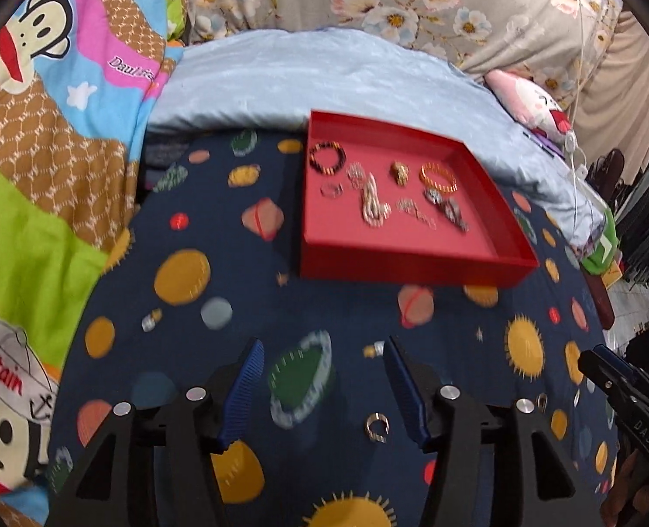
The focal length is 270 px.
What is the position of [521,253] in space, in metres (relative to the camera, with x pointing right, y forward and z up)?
(0.219, 0.240, 0.013)

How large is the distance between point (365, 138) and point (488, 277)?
0.254 m

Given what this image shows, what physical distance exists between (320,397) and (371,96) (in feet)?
1.608

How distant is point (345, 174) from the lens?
1.049 feet

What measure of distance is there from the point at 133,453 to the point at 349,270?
0.189 m

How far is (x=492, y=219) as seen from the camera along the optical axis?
29.3cm

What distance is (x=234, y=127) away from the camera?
1.138 feet

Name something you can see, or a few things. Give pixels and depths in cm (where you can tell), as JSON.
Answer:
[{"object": "small ring", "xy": [377, 427]}, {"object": "red tray", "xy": [409, 267], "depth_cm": 21.1}, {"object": "bedspread", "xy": [200, 232], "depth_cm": 23.9}]

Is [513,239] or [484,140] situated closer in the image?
[513,239]

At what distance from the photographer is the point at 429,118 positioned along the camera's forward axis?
1.386 ft

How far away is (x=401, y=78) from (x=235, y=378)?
78.6 cm

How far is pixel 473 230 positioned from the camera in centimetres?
30.0

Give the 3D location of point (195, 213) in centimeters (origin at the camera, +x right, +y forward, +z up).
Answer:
(-13.3, 25.2, 5.2)

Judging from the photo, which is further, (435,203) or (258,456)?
(435,203)

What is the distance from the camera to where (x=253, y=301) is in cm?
20.6

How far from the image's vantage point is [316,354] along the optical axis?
0.618 ft

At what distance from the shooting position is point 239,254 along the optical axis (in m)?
0.229

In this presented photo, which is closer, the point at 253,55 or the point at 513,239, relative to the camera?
the point at 513,239
